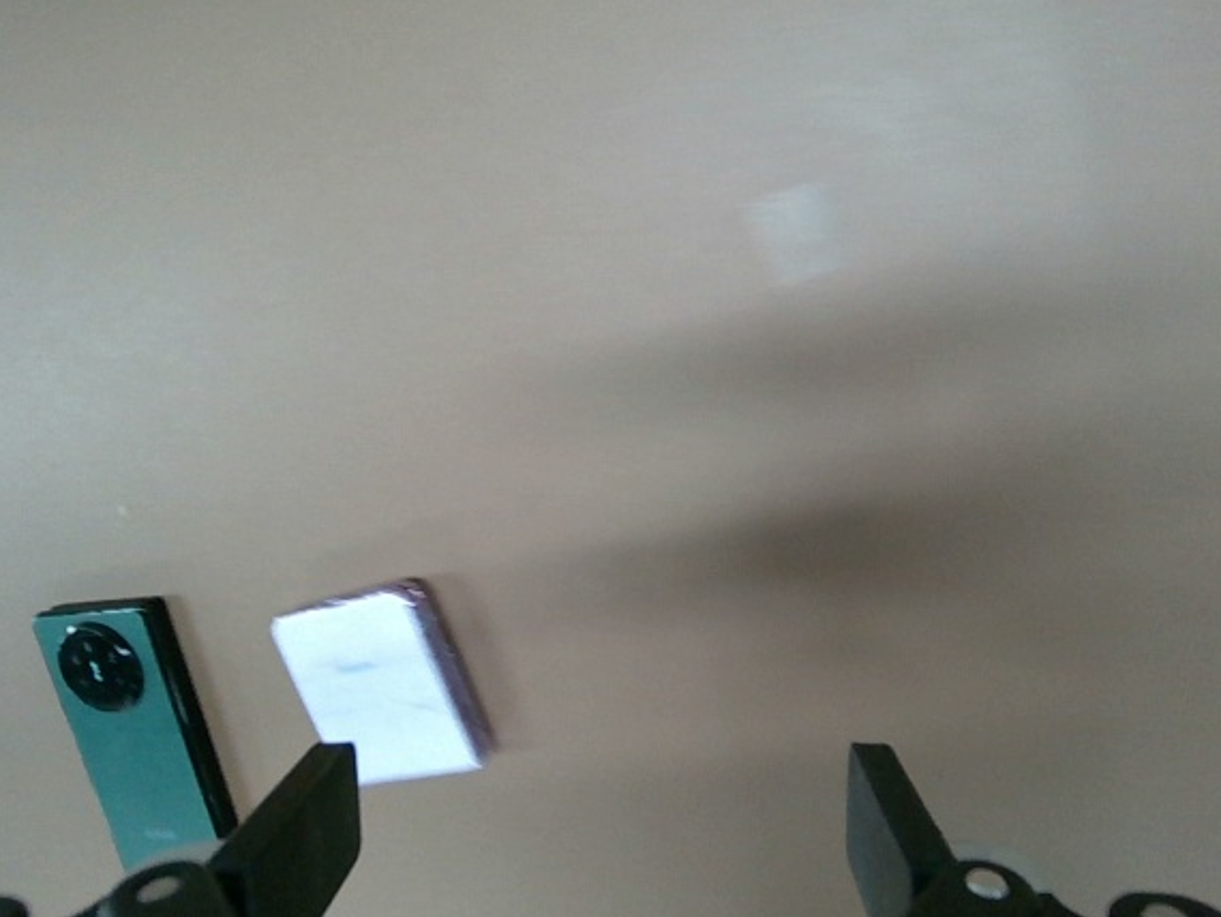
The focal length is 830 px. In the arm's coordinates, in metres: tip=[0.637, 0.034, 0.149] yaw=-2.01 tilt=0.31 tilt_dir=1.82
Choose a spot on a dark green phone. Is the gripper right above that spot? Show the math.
Dark green phone: at (114, 658)
Going straight down, the gripper lands at: (730, 498)
Offset right in the picture: about -0.290 m
Offset up in the picture: about -0.094 m
Picture right, in the arm's axes = (cos(yaw), sin(yaw)) = (cos(-2.01), sin(-2.01)) = (-0.425, -0.905)
Picture up, in the arm's axes = (-sin(yaw), cos(yaw)) = (0.905, -0.425)
Move = offset right * picture right + offset up * picture up = -0.290 * (-0.425, -0.905) + (-0.094) * (0.905, -0.425) = (0.038, 0.302) m
New position = tip + move = (0.637, 0.034) + (0.038, 0.302) = (0.675, 0.336) m
Distance to move = sqrt(0.038^2 + 0.302^2) = 0.304 m
Lined up (within 0.02 m)? 0.304 >= 0.02, so no
